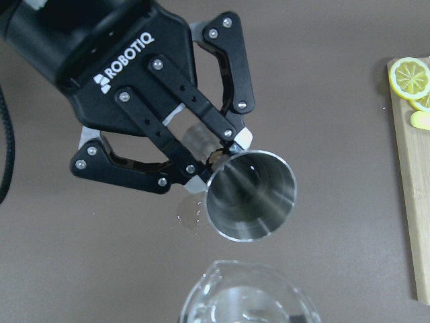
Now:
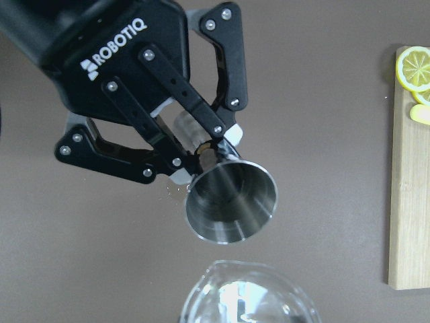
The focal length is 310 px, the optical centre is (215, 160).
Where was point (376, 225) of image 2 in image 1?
[395, 237]
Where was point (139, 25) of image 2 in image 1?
[147, 39]
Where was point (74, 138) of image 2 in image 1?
[89, 151]
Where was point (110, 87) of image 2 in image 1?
[123, 97]
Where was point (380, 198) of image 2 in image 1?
[395, 209]
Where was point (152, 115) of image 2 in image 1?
[164, 123]
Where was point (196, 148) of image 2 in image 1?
[207, 157]
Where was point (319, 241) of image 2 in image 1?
[339, 260]
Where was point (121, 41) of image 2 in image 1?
[131, 54]
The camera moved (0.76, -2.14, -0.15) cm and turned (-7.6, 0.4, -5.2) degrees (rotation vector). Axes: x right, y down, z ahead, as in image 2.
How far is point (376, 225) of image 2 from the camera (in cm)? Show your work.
Same point in image 1: (395, 237)
Lens distortion: small
Without the rotation = (395, 237) rotated by (7.6, -0.4, 5.2) degrees = (382, 210)
Disparity in y = 210 - 225 = -15 px
Pixels from centre = 210 - 160 = 50 px
Depth = (focal length × move down - pixels from centre × move ahead) / disparity = (310 × (-2.14) - 50 × (-0.15)) / (-15) = (-663.4 - (-7.5)) / (-15) = -655.9 / (-15) = 43.7 cm
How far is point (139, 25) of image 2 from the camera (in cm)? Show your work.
Same point in image 1: (147, 39)
Lens distortion: small
Without the rotation = (147, 39) rotated by (7.6, -0.4, 5.2) degrees = (154, -18)
Disparity in y = -18 - 25 = -43 px
Pixels from centre = -18 - 160 = -178 px
Depth = (focal length × move down - pixels from centre × move ahead) / disparity = (310 × (-2.14) - (-178) × (-0.15)) / (-43) = (-663.4 - 26.7) / (-43) = -690.1 / (-43) = 16.0 cm
